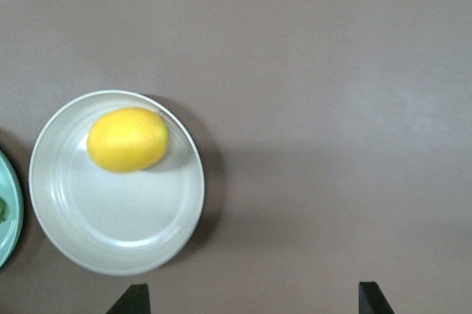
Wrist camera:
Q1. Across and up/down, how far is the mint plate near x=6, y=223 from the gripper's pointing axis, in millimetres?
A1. 305 millimetres left / 45 millimetres down.

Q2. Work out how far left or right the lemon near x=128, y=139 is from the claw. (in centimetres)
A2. 13.0 centimetres left.

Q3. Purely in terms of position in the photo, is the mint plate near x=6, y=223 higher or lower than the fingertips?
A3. Higher.

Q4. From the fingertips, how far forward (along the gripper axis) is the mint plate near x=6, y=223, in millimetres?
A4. Approximately 247 millimetres.

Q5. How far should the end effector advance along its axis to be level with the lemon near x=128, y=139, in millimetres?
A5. Approximately 180 millimetres.

